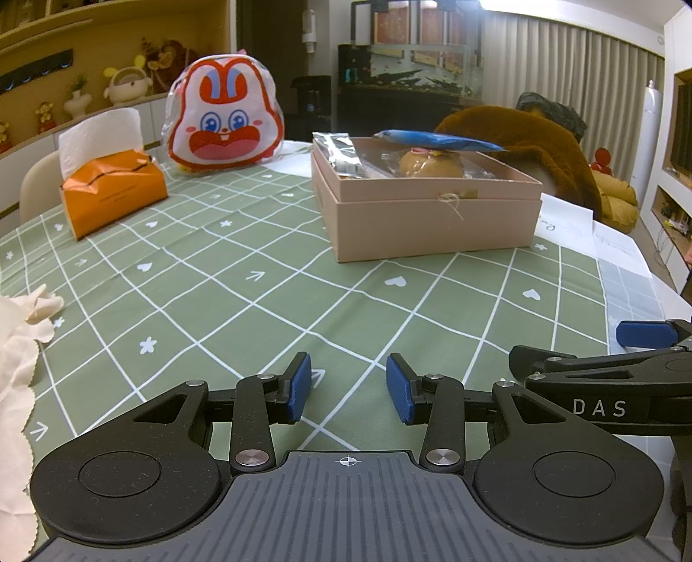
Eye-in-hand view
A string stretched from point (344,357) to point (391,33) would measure three hundred twenty centimetres.
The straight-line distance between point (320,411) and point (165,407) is nine centimetres.
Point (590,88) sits two hundred eighty-one centimetres from the camera.
